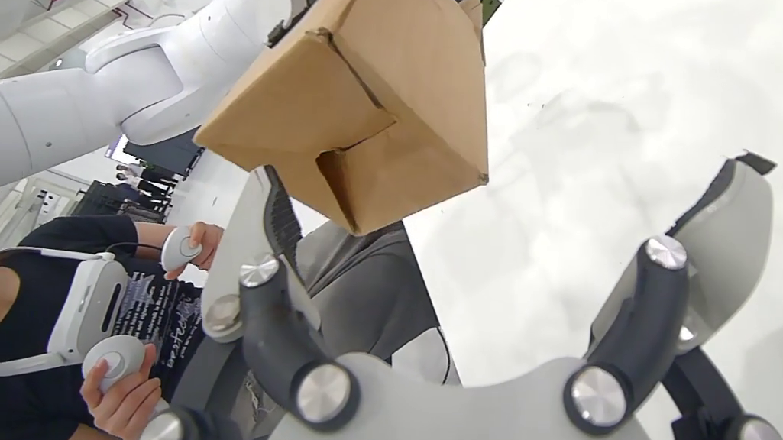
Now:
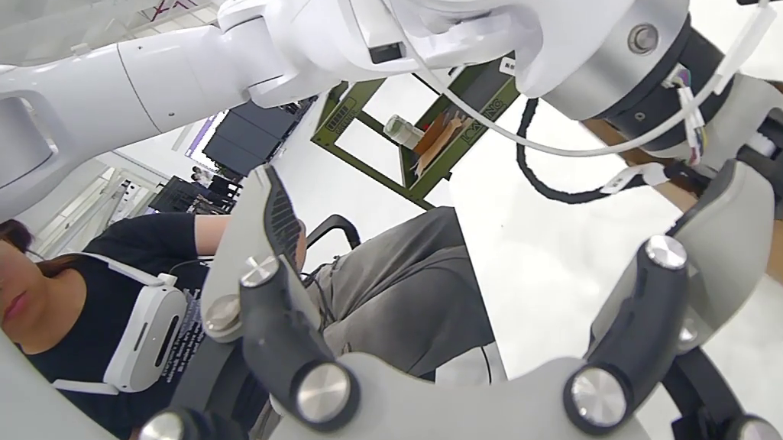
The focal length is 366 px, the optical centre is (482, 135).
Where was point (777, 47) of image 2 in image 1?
[701, 5]
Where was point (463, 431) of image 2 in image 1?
on the gripper
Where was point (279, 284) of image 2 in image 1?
on the gripper
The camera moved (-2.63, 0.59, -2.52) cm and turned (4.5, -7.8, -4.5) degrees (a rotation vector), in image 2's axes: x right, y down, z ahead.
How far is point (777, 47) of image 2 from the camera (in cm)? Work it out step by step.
Same point in image 1: (701, 5)
Lens distortion: too large to triangulate
Estimated depth ≈ 33.2 cm
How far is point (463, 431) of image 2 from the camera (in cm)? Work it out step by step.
Same point in image 1: it moves with the camera, so can't triangulate
Estimated depth ≈ 5.0 cm
